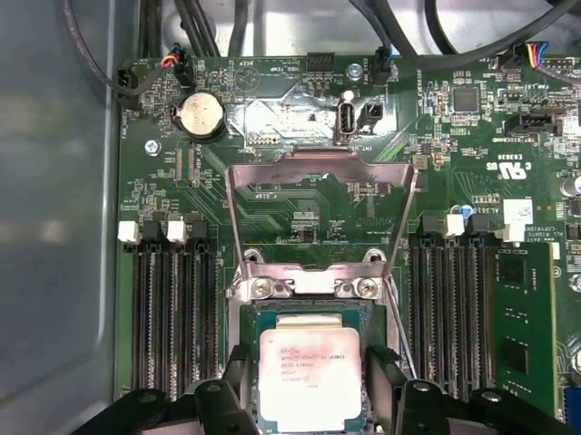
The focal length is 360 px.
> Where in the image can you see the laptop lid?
I don't see any laptop lid in this image.
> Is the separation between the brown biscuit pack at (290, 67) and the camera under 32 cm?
I don't see a brown biscuit pack.
